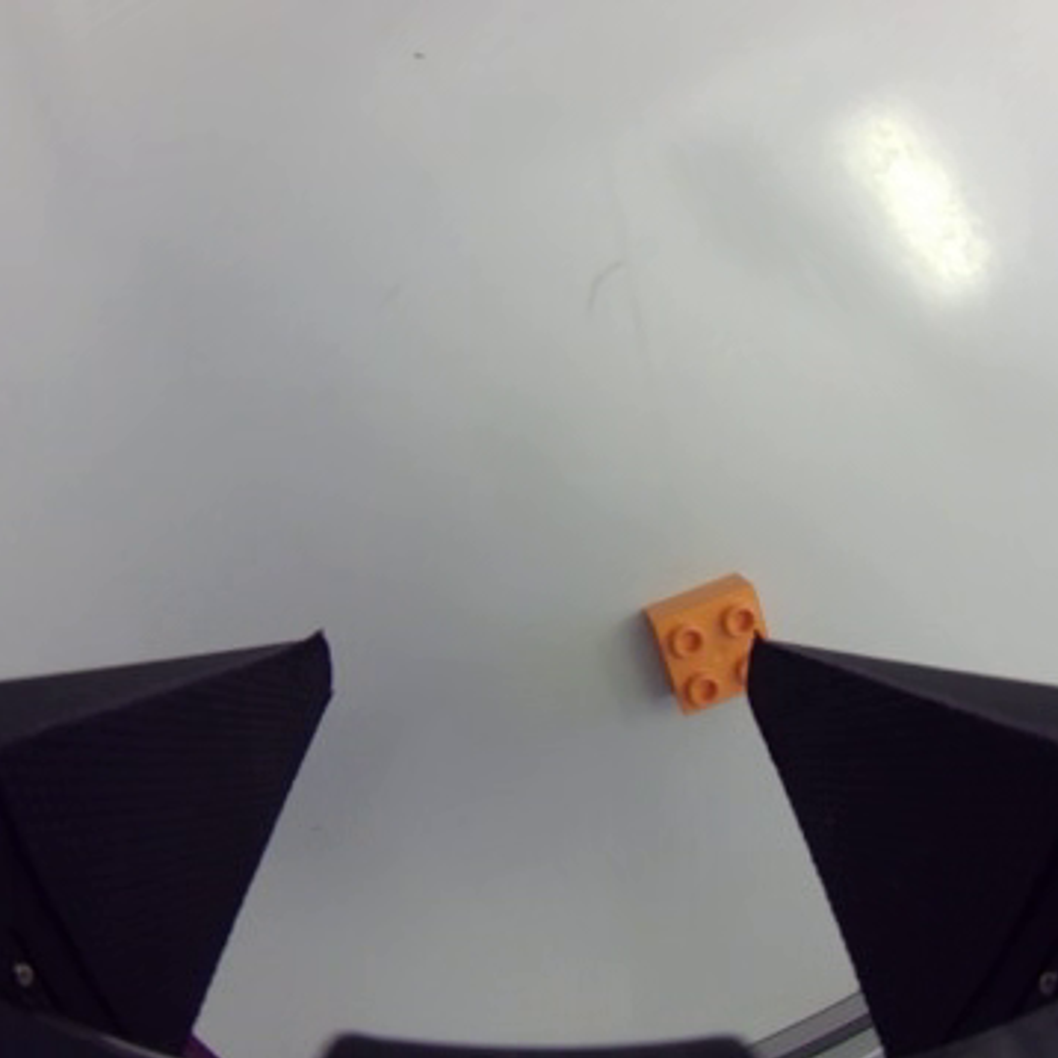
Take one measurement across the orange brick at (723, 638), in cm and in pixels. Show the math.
True span ≈ 3.1 cm
Edge pixels: (665, 662), (764, 623)
Span in the image = √((764 − 665)² + (662 − 623)²) = 106 px
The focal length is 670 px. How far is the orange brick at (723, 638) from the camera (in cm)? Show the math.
Depth = focal length × true span ÷ span in the image = 670 × 3.1 ÷ 106 = 19.6 cm
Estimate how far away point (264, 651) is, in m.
0.09
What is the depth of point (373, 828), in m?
0.21
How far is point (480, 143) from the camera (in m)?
0.20
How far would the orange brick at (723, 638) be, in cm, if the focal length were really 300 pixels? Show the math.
Depth = focal length × true span ÷ span in the image = 300 × 3.1 ÷ 106 = 8.8 cm
